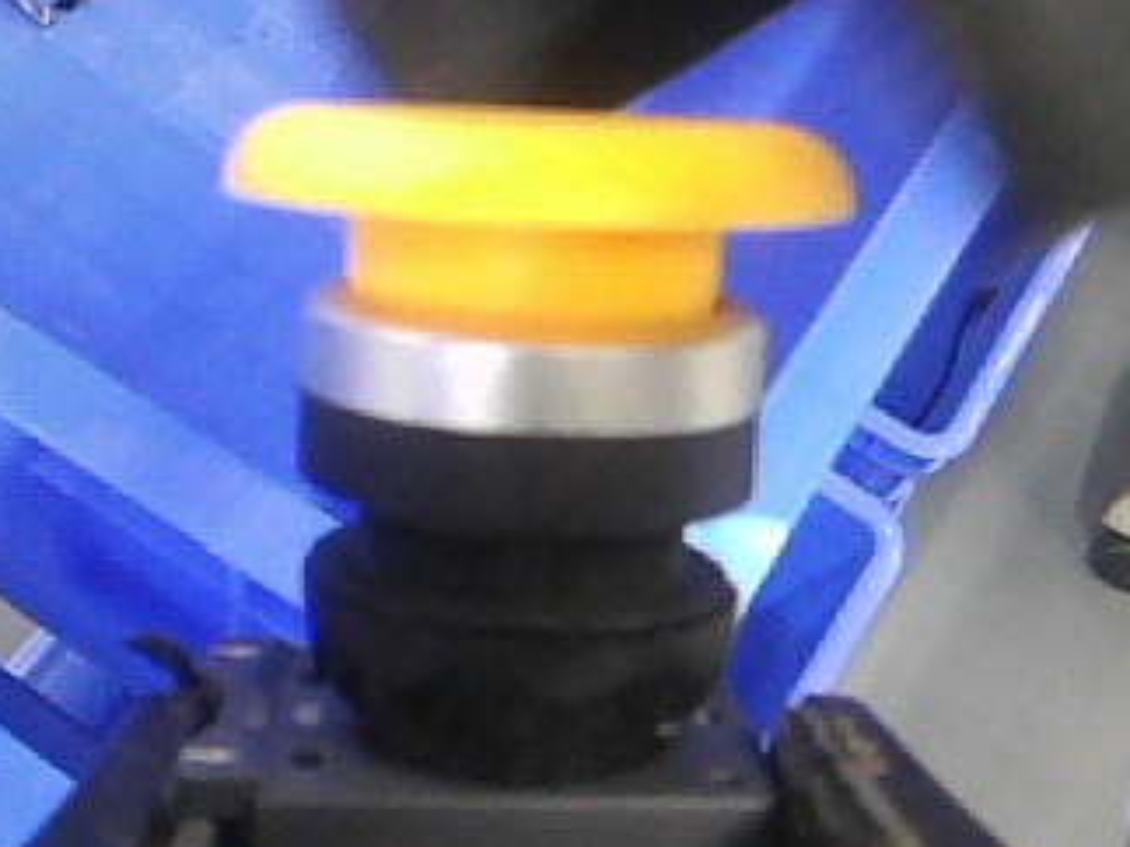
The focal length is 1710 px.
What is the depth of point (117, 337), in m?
0.447
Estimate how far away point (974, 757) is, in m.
1.298
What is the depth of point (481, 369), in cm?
10.0
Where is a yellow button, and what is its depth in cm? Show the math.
Pixel: (505, 222)
Opposite edges: (533, 336), (544, 109)
Apparent size = √((544 - 533)² + (336 - 109)²) = 227 px
True size ≈ 1.3 cm
Distance = focal length × true size / apparent size = 1710 × 1.3 / 227 = 9.8 cm
